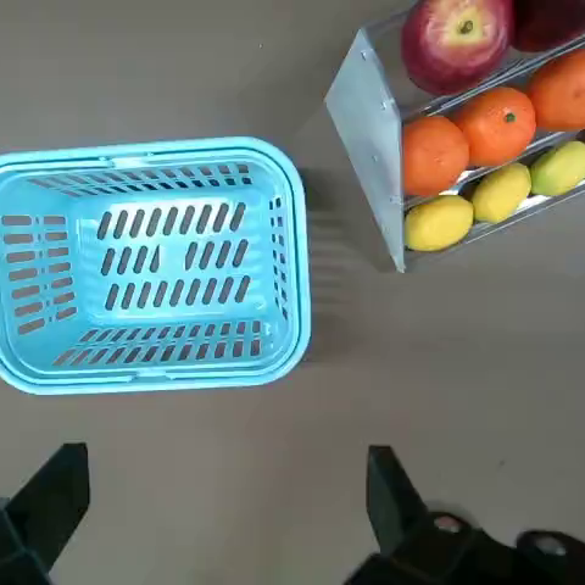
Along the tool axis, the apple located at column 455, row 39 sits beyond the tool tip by 21 centimetres.
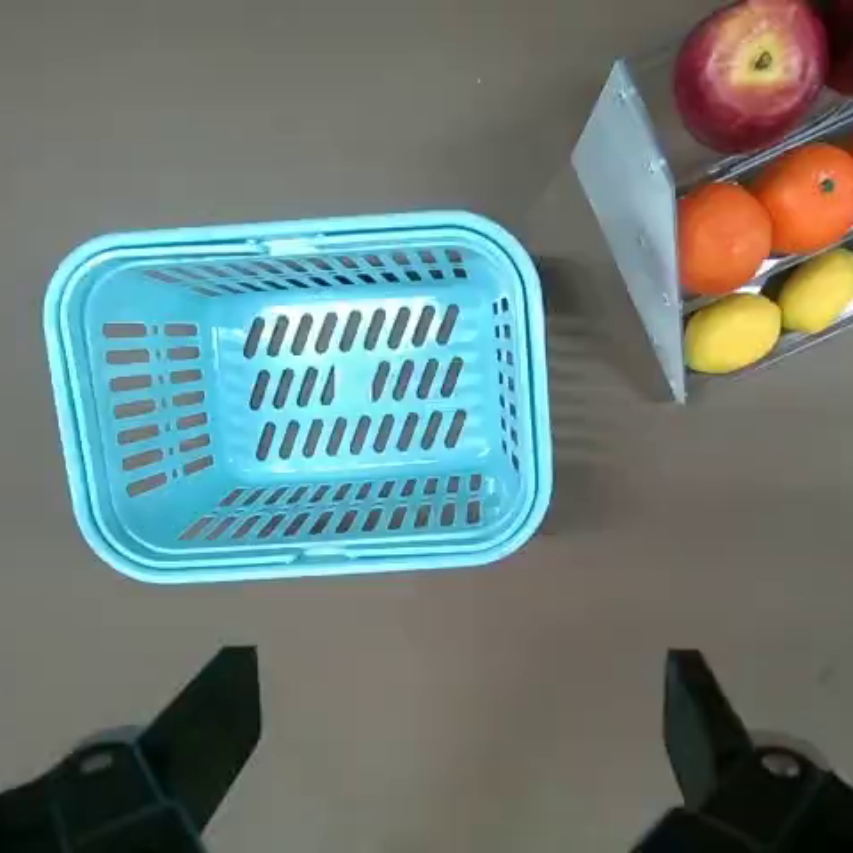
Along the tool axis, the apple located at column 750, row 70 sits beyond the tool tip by 23 centimetres.
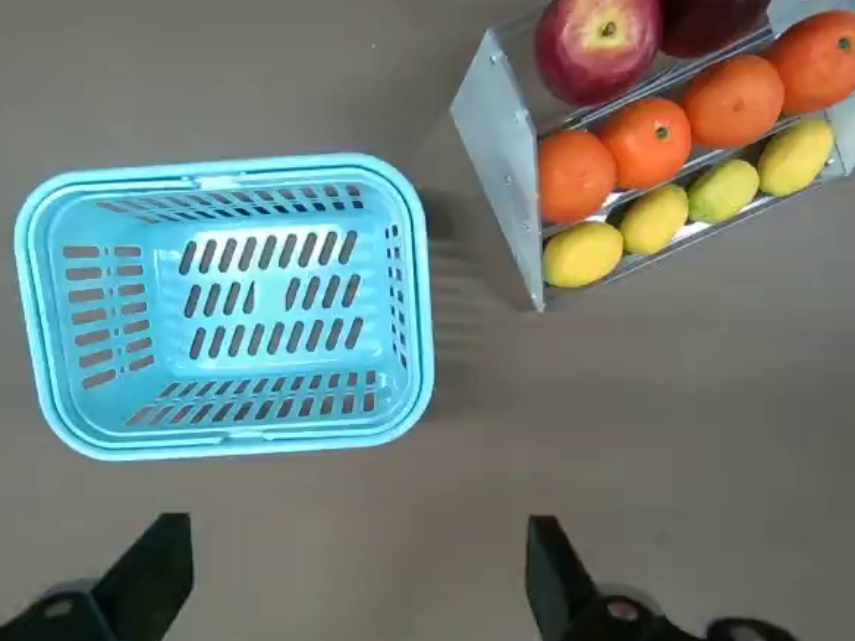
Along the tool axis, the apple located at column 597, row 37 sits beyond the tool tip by 23 centimetres.
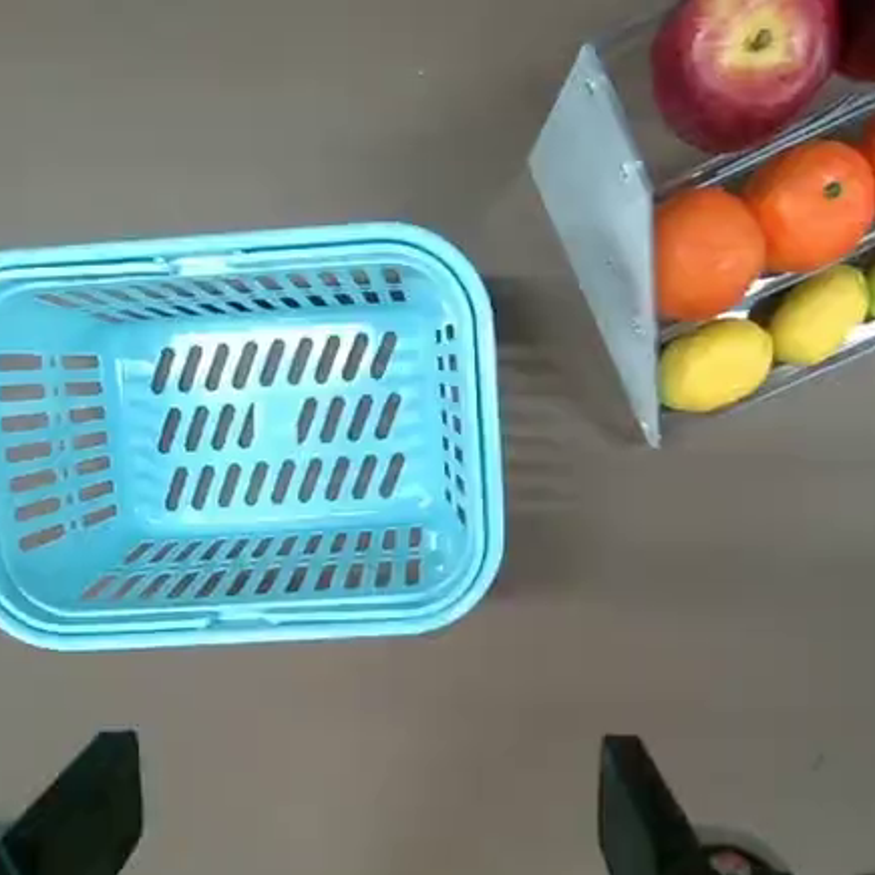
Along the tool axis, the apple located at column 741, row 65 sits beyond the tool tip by 21 centimetres.
